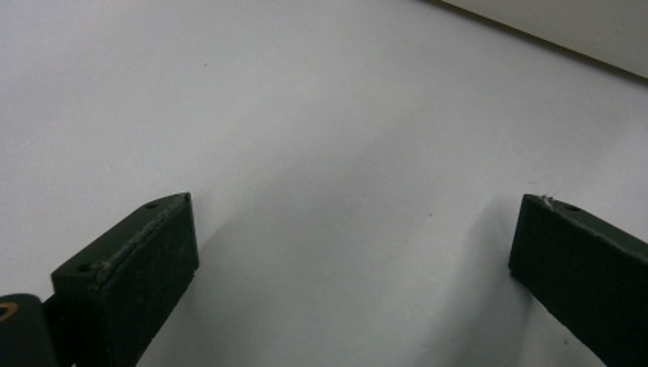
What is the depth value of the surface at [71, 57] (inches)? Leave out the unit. 5.4
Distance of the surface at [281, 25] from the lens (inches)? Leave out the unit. 5.7
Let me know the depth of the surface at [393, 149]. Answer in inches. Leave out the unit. 4.6
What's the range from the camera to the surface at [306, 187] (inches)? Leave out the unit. 4.4
